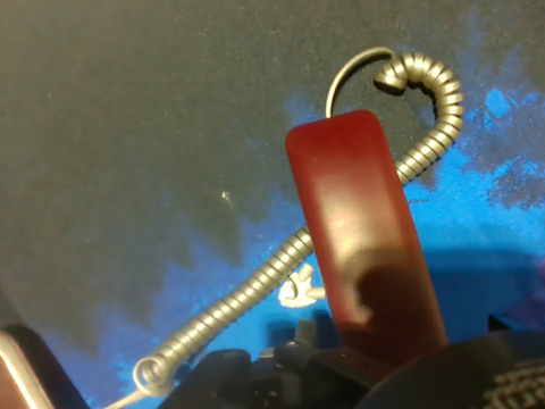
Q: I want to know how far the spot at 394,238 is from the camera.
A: About 23.0 centimetres from the camera.
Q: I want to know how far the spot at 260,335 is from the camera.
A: About 26.3 centimetres from the camera.
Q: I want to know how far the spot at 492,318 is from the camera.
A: About 25.6 centimetres from the camera.
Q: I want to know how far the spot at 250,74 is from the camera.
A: About 27.0 centimetres from the camera.
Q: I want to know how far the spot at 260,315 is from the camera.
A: About 26.3 centimetres from the camera.
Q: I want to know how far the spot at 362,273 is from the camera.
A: About 23.0 centimetres from the camera.
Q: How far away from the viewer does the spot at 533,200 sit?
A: The depth is 26.3 centimetres.
